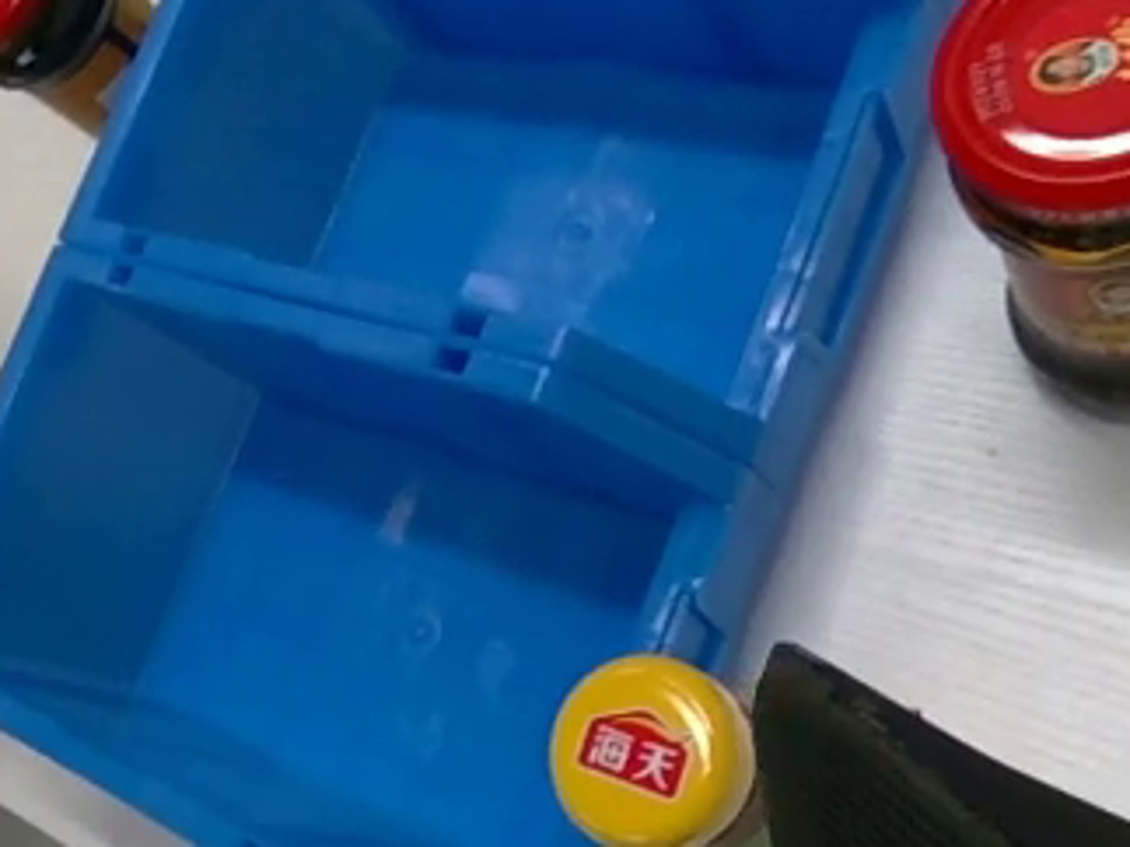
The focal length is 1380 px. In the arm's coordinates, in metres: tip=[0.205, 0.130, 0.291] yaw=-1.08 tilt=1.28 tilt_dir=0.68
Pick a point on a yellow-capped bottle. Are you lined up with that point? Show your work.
Yellow-capped bottle: pixel (655, 771)
Going straight down, the gripper lands at: (661, 774)
Offset right in the image ≈ -0.001 m
Offset up in the image ≈ 0.000 m
Image right, in the arm's axes = (cos(yaw), sin(yaw)) = (cos(-1.08), sin(-1.08)) = (0.471, -0.882)
Image up, in the arm's axes = (-sin(yaw), cos(yaw)) = (0.882, 0.471)
Move = offset right × image right + offset up × image up = -0.001 × (0.471, -0.882) + 0.000 × (0.882, 0.471) = (0.000, 0.001) m
Goal = tip + move = (0.205, 0.130) + (0.000, 0.001) = (0.205, 0.131) m
Distance to move = √(0.000² + 0.001²) = 0.001 m
Lined up (within 0.02 m)? 0.001 < 0.02, so yes
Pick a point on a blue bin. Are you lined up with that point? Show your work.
Blue bin: pixel (274, 561)
Going straight down, the gripper lands at: (661, 774)
Offset right in the image ≈ -0.220 m
Offset up in the image ≈ 0.119 m
Image right, in the arm's axes = (cos(yaw), sin(yaw)) = (cos(-1.08), sin(-1.08)) = (0.471, -0.882)
Image up, in the arm's axes = (-sin(yaw), cos(yaw)) = (0.882, 0.471)
Move = offset right × image right + offset up × image up = -0.220 × (0.471, -0.882) + 0.119 × (0.882, 0.471) = (0.001, 0.250) m
Goal = tip + move = (0.205, 0.130) + (0.001, 0.250) = (0.206, 0.380) m
Distance to move = √(0.001² + 0.250²) = 0.250 m
Lined up (within 0.02 m)? 0.250 ≥ 0.02, so no
